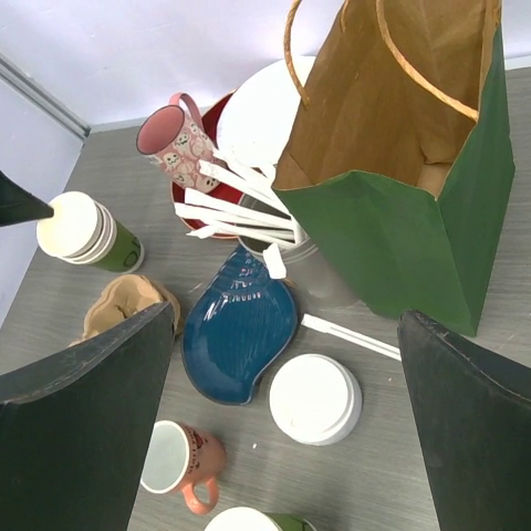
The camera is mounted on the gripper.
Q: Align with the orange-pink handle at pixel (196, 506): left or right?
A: left
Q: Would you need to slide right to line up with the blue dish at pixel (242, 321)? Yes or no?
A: No.
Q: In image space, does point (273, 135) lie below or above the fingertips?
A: Above.
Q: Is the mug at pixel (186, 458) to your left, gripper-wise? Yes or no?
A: Yes.
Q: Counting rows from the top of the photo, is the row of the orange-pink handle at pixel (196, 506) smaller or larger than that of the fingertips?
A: Larger.
